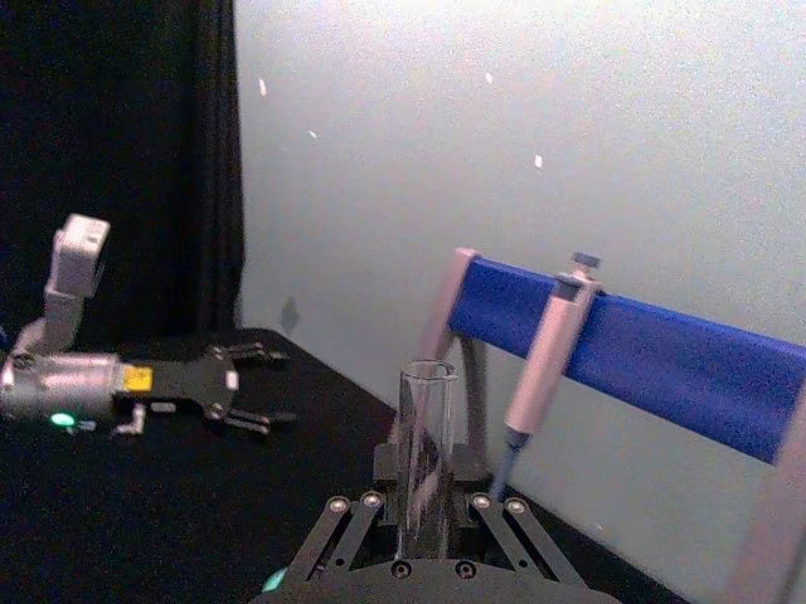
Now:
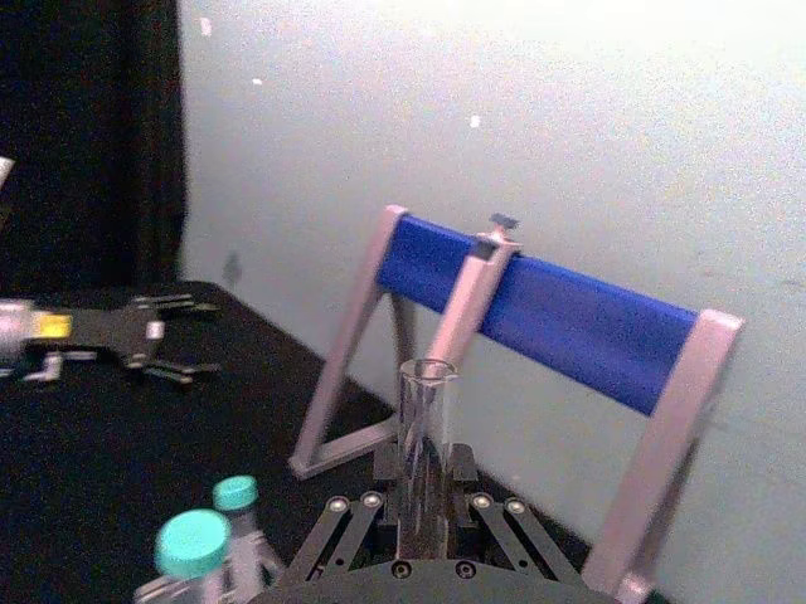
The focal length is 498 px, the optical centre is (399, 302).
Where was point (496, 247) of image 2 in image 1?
[580, 286]
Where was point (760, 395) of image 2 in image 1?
out of view
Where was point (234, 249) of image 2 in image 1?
[293, 295]
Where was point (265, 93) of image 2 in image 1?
[322, 147]
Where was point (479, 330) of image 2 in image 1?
[564, 372]
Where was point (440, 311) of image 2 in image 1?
[522, 354]
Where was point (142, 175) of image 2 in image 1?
[206, 230]
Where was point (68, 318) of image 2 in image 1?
[158, 372]
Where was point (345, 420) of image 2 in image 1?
hidden
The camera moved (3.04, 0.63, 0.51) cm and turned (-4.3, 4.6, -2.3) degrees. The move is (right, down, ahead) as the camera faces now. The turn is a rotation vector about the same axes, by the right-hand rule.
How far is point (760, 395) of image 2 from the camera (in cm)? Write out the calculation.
Match in image 1: out of view, so can't triangulate
Estimated depth ≈ 36.4 cm
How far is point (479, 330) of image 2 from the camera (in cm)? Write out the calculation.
Match in image 1: (564, 372)
Lens distortion: small
With the camera's turn undone = (564, 372) rotated by (4.3, -4.6, 2.3) degrees = (517, 339)
Disparity in x = 517 - 479 = 38 px
Pixels from centre = 517 - 399 = 118 px
Depth = (focal length * move right - pixels from centre * move ahead) / disparity = (498 * 3.04 - 118 * 0.51) / 38 = (1513.92 - 60.18) / 38 = 1453.74 / 38 = 38.3 cm
